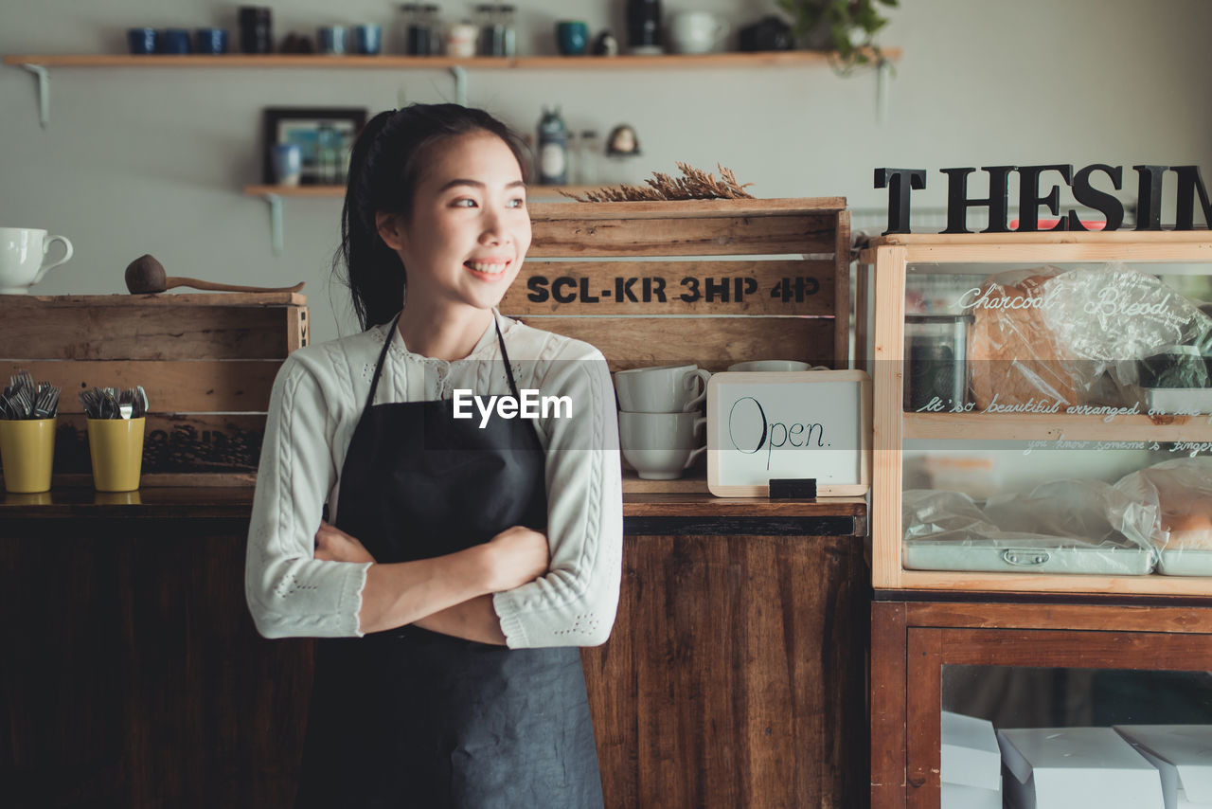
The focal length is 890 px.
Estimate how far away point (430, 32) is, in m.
3.422
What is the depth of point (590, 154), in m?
3.443
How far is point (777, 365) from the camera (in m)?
1.498
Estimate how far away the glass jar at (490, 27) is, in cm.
338.9
